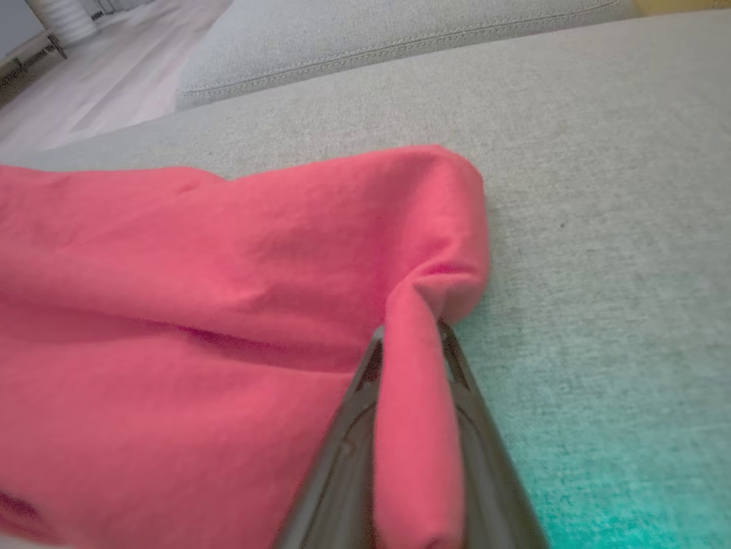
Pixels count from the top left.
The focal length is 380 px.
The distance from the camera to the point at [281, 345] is 0.100 metres.
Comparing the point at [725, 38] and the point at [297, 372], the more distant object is the point at [725, 38].
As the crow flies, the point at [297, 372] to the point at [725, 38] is 0.292 metres.
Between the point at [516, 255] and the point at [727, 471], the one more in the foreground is the point at [727, 471].
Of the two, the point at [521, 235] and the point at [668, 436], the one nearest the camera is the point at [668, 436].
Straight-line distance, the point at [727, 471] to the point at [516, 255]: 0.074 metres.
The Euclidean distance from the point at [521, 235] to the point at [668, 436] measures 0.069 metres.
